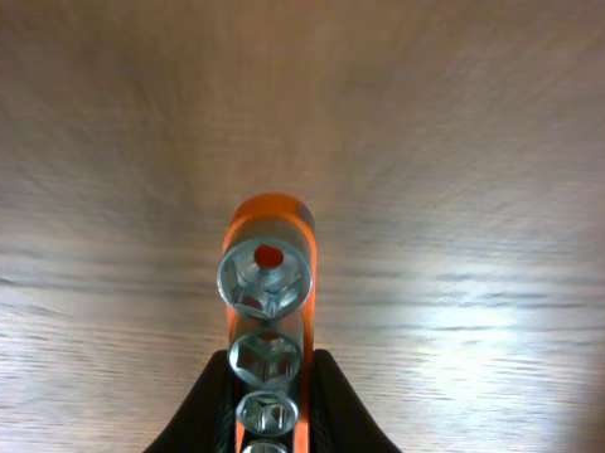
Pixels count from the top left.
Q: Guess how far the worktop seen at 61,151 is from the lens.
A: 4.4 inches
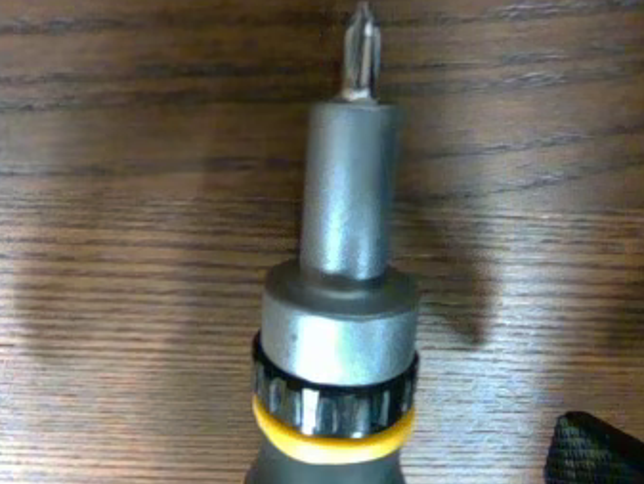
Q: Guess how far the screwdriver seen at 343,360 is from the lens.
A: 3.2 inches
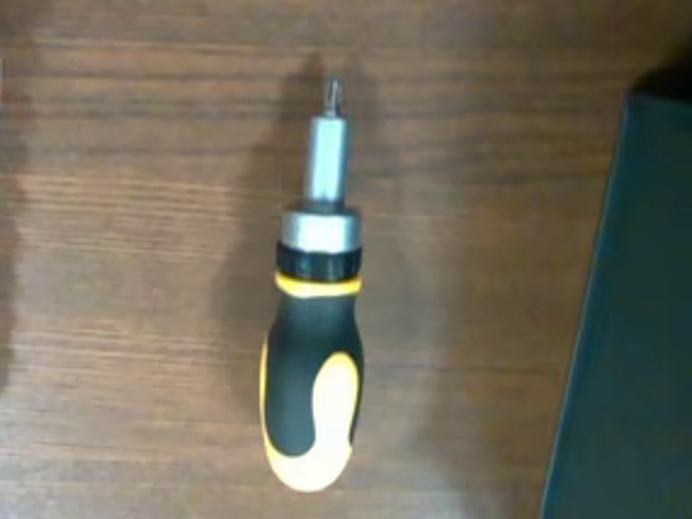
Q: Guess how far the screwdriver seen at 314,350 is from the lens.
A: 8.6 inches
